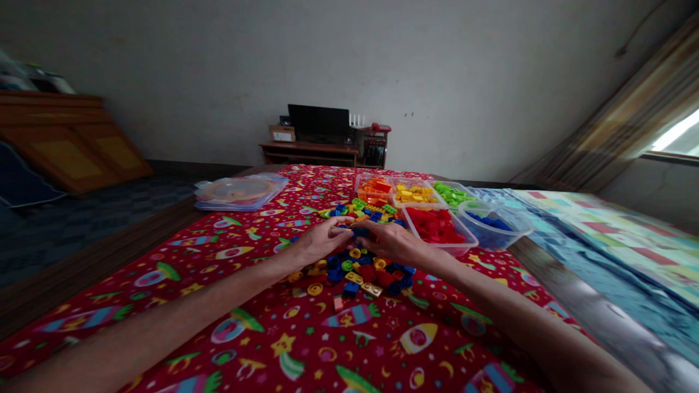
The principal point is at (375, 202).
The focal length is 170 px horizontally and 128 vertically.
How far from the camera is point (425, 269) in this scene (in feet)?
0.74

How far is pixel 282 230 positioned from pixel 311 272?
158 millimetres

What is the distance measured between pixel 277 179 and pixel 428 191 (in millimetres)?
485

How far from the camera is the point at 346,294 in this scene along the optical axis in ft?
0.83

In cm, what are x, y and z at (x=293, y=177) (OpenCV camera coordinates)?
(-31.1, -12.4, 65.2)

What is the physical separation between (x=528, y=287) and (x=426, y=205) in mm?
287

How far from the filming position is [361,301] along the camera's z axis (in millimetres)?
256

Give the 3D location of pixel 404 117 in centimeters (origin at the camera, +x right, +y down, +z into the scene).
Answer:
(28.3, -108.1, 167.0)

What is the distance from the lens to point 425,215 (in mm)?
389

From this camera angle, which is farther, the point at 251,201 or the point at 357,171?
the point at 357,171

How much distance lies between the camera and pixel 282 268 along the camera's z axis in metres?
0.21

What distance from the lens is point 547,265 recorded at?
0.37 m

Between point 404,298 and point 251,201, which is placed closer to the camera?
point 404,298

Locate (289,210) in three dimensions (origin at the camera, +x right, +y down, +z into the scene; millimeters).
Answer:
(-227, 30, 452)

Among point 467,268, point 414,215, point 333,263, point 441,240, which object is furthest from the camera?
point 414,215

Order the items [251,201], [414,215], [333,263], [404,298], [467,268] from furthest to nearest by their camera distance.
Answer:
[251,201] → [414,215] → [333,263] → [404,298] → [467,268]

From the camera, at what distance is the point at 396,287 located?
27.4cm

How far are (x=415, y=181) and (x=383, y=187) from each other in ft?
0.88

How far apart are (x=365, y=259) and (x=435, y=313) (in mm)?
145

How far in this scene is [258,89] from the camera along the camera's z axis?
1.46 m

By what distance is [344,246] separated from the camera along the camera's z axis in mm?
303

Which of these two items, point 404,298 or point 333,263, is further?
point 333,263

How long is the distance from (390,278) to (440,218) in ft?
0.67
